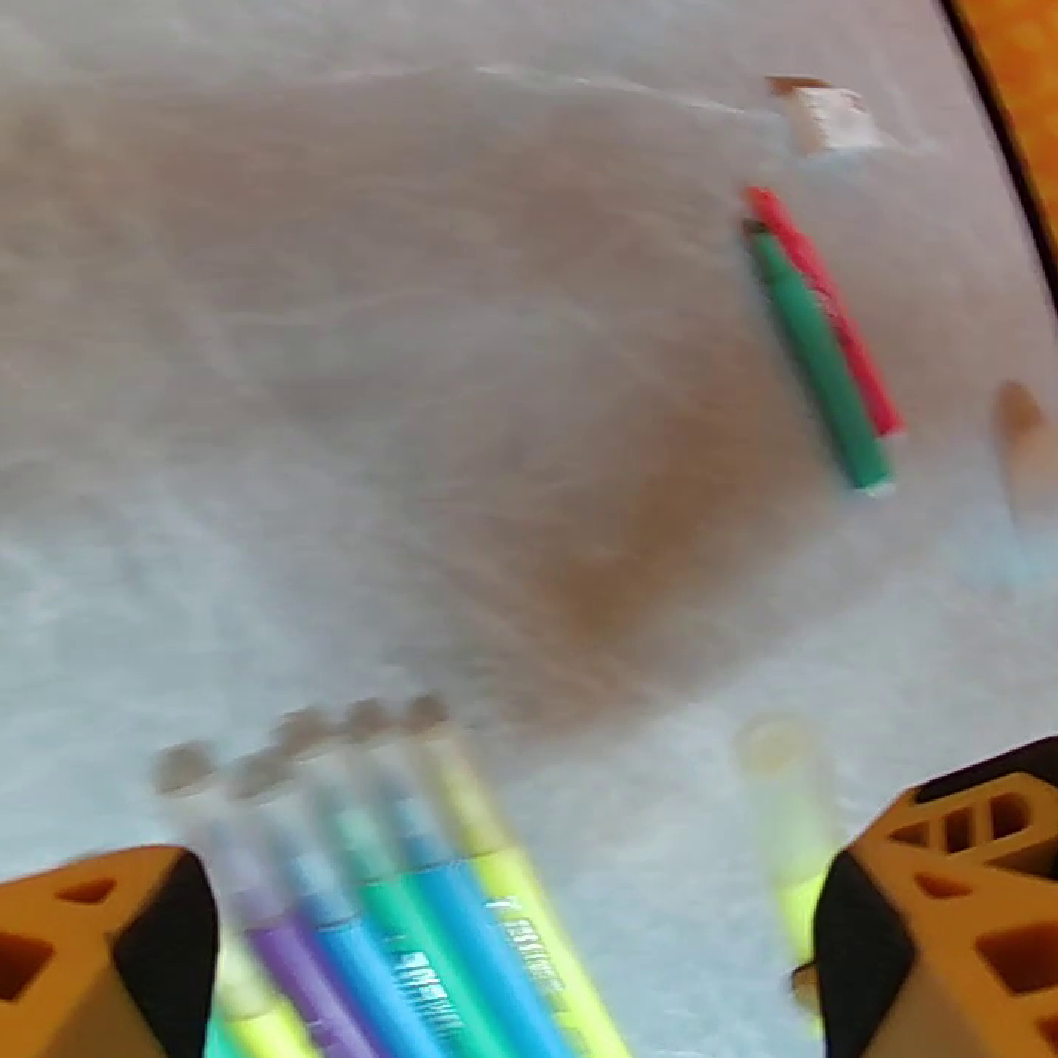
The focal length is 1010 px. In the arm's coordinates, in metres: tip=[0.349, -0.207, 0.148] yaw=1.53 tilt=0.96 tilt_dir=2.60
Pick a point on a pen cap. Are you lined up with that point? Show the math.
Pen cap: pixel (480, 825)
Going straight down, the gripper lands at: (84, 767)
Offset right in the picture ~ 0.101 m
Offset up in the picture ~ -0.014 m
Picture right, in the arm's axes = (cos(yaw), sin(yaw)) = (cos(1.53), sin(1.53)) = (0.041, 0.999)
Picture up, in the arm's axes = (-sin(yaw), cos(yaw)) = (-0.999, 0.041)
Move = offset right * picture right + offset up * picture up = 0.101 * (0.041, 0.999) + (-0.014) * (-0.999, 0.041) = (0.018, 0.100) m
Target = tip + move = (0.349, -0.207) + (0.018, 0.100) = (0.367, -0.107) m
Length of the move = sqrt(0.018**2 + 0.100**2) = 0.102 m
Lined up (within 0.02 m)? 0.102 >= 0.02, so no
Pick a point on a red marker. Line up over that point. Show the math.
Red marker: pixel (798, 248)
Going straight down, the gripper lands at: (84, 767)
Offset right in the picture ~ 0.251 m
Offset up in the picture ~ 0.190 m
Picture right, in the arm's axes = (cos(yaw), sin(yaw)) = (cos(1.53), sin(1.53)) = (0.041, 0.999)
Picture up, in the arm's axes = (-sin(yaw), cos(yaw)) = (-0.999, 0.041)
Move = offset right * picture right + offset up * picture up = 0.251 * (0.041, 0.999) + 0.190 * (-0.999, 0.041) = (-0.180, 0.259) m
Target = tip + move = (0.349, -0.207) + (-0.180, 0.259) = (0.169, 0.052) m
Length of the move = sqrt((-0.180)**2 + 0.259**2) = 0.315 m
Already lined up (within 0.02 m)? 0.315 >= 0.02, so no
